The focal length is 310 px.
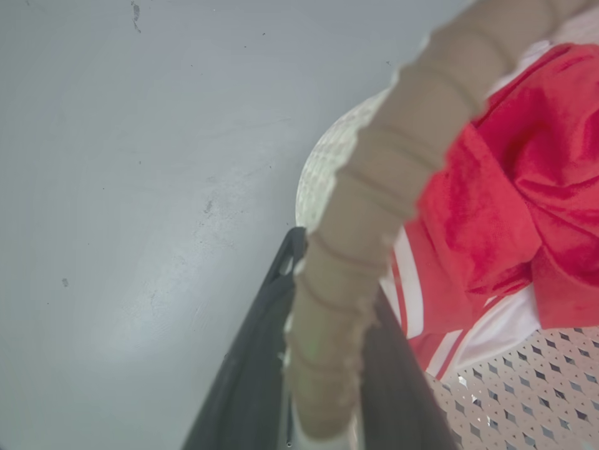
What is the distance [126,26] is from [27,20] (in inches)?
5.32

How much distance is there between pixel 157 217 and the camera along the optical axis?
1.478 ft

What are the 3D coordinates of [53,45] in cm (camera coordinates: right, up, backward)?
(-33.5, 24.4, -42.4)

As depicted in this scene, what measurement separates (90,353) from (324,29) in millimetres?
573

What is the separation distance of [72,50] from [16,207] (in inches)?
9.04

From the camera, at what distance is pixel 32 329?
460 millimetres

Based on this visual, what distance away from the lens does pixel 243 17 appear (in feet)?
1.369

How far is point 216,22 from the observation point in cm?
42.1

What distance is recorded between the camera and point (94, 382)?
18.76 inches

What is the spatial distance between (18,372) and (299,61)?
607 millimetres

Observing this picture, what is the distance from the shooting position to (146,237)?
45.3 centimetres

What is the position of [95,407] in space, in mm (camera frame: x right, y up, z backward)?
(-306, -274, -483)

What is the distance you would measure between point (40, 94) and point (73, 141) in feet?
0.257

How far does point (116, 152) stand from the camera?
1.445 feet

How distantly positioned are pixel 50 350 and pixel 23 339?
41mm

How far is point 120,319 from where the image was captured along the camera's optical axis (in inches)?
18.30

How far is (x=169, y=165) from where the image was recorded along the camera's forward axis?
0.443 metres

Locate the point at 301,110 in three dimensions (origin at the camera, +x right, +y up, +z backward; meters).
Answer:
(0.003, 0.164, -0.437)
